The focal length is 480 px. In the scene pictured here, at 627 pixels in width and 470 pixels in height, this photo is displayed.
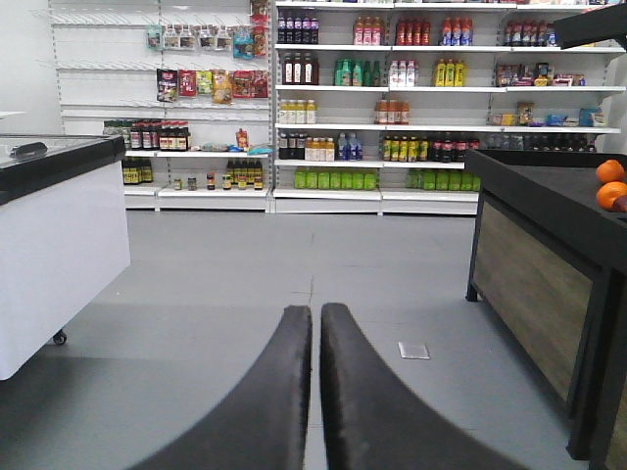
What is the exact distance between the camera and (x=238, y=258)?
9.656ft

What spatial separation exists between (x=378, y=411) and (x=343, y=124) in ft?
12.838

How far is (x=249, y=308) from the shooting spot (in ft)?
7.528

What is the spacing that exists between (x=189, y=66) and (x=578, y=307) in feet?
11.626

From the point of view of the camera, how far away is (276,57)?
13.058 feet

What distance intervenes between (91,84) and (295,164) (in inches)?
72.73

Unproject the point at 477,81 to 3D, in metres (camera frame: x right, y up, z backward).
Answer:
(1.382, 1.135, -4.021)

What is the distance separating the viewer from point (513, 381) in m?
1.773

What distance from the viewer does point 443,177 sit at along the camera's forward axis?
4.074 m

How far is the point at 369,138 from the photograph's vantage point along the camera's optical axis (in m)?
4.121

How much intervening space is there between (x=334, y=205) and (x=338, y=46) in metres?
1.236

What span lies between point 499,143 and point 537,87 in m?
0.500

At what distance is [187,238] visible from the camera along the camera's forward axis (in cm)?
332.5

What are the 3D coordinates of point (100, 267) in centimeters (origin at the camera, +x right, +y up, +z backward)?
(-72.2, -16.9, -168.6)

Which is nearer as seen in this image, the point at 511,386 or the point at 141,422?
the point at 141,422

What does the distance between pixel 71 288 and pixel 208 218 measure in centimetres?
231.7

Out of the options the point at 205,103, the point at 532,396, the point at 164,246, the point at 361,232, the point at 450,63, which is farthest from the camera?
the point at 205,103

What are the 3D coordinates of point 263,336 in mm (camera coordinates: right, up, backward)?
(-199, -497, -2053)

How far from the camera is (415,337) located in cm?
206.4

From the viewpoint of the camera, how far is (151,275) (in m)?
2.693

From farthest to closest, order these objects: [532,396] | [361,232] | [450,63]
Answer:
[450,63]
[361,232]
[532,396]

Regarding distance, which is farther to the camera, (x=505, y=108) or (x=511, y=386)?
(x=505, y=108)
